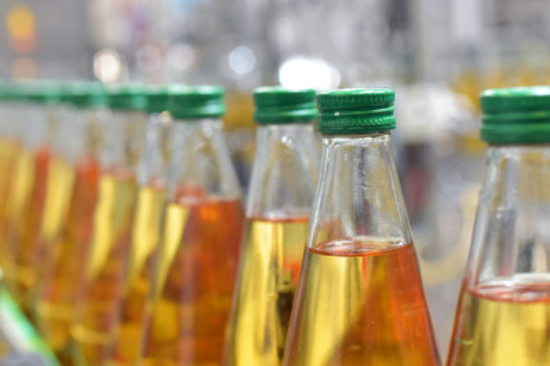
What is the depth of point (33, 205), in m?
1.240
